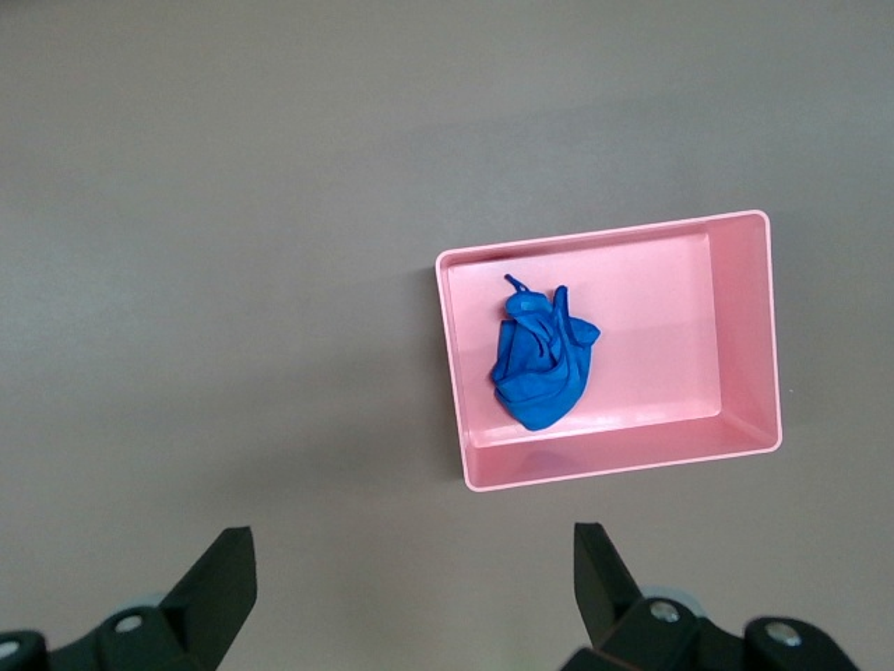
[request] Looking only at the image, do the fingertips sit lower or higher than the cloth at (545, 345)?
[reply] The fingertips are lower in the image.
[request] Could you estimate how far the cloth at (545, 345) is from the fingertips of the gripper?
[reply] Something like 430 mm.
